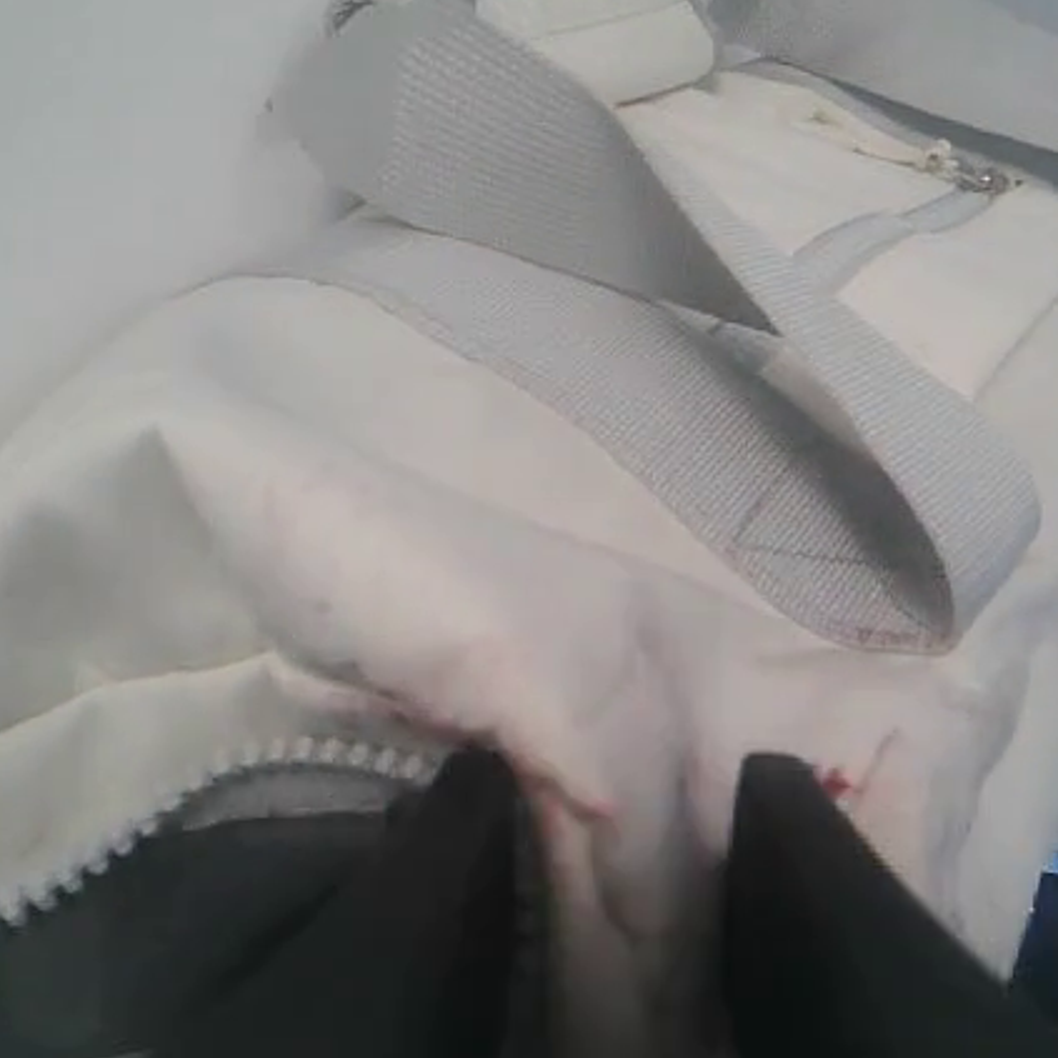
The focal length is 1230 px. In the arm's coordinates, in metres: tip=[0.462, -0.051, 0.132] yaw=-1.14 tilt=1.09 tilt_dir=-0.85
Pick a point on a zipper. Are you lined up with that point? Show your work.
Zipper: at (408, 769)
Where the gripper would land if lowered vertically: (627, 830)
Error right in the picture ≈ -0.011 m
Error up in the picture ≈ 0.006 m
Picture right, in the arm's axes = (cos(yaw), sin(yaw)) = (cos(-1.14), sin(-1.14)) = (0.418, -0.909)
Picture up, in the arm's axes = (-sin(yaw), cos(yaw)) = (0.909, 0.418)
Move = error right * picture right + error up * picture up = -0.011 * (0.418, -0.909) + 0.006 * (0.909, 0.418) = (0.001, 0.013) m
New position = tip + move = (0.462, -0.051) + (0.001, 0.013) = (0.463, -0.038) m
Length of the move = sqrt(0.001^2 + 0.013^2) = 0.013 m
Lined up (within 0.02 m)? 0.013 < 0.02, so yes
